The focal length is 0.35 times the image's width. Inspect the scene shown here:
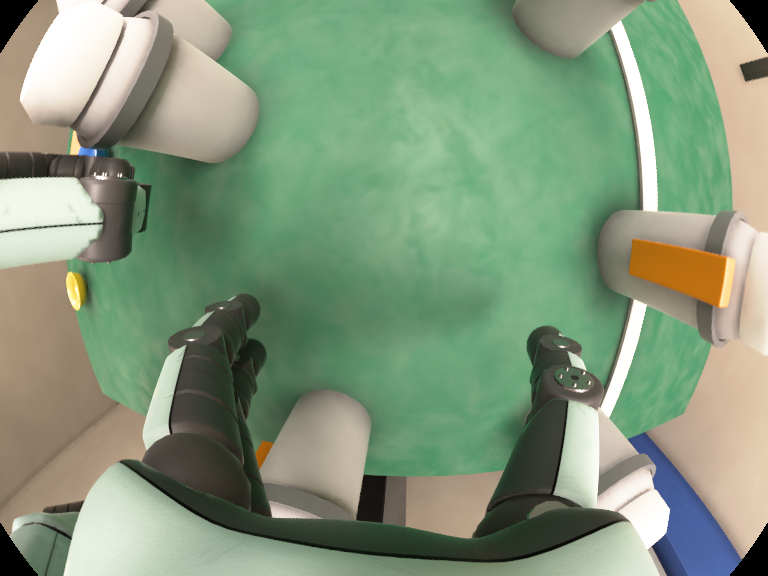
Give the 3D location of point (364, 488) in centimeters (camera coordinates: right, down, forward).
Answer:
(-6.5, 66.7, 73.0)

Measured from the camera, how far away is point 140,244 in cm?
24.4

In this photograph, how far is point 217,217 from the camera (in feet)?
0.76

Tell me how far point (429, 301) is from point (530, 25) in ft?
0.98

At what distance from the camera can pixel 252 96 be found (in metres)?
0.19

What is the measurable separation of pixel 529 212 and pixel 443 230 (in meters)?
0.08

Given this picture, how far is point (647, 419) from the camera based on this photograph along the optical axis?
261 mm

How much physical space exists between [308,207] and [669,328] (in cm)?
48.0

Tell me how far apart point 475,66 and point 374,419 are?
37.2cm

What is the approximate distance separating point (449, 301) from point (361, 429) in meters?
0.15

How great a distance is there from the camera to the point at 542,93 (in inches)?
7.09

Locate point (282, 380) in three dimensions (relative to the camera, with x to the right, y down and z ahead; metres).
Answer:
(-0.110, 0.101, 0.269)

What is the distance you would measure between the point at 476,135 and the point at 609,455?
0.30 metres

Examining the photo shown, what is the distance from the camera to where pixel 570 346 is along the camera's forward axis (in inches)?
4.36

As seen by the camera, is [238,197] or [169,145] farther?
[238,197]

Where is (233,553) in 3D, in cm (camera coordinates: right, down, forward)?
(-1.7, 3.0, 1.6)

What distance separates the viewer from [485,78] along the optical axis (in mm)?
183

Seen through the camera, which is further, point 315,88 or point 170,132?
point 315,88

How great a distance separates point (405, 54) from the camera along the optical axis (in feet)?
0.60

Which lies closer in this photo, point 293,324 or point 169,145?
point 169,145

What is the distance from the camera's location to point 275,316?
25.1 centimetres
